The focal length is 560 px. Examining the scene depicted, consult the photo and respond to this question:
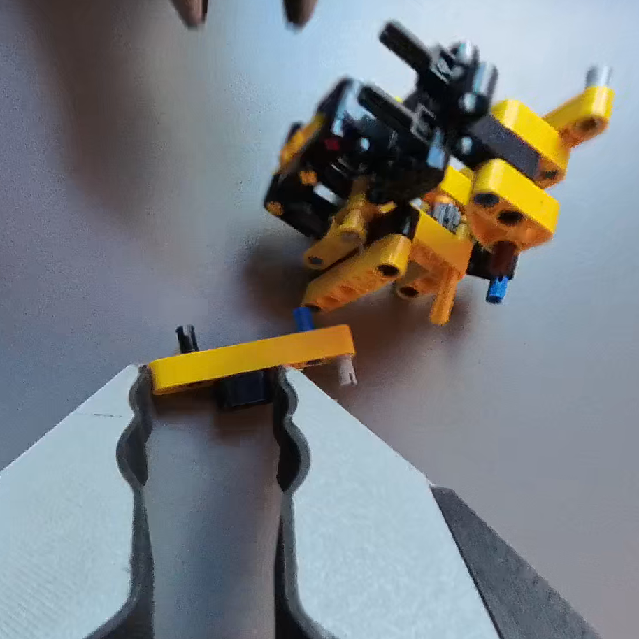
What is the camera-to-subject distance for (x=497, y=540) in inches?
3.39

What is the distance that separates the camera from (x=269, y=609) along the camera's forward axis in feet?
0.446

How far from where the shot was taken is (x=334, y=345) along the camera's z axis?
0.154m

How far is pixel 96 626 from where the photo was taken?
0.196ft

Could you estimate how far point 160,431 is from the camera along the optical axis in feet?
0.478

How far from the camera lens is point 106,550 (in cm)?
7.2

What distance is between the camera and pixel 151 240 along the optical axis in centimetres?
16.7

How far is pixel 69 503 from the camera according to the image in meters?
0.080

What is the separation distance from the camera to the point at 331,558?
7.7cm
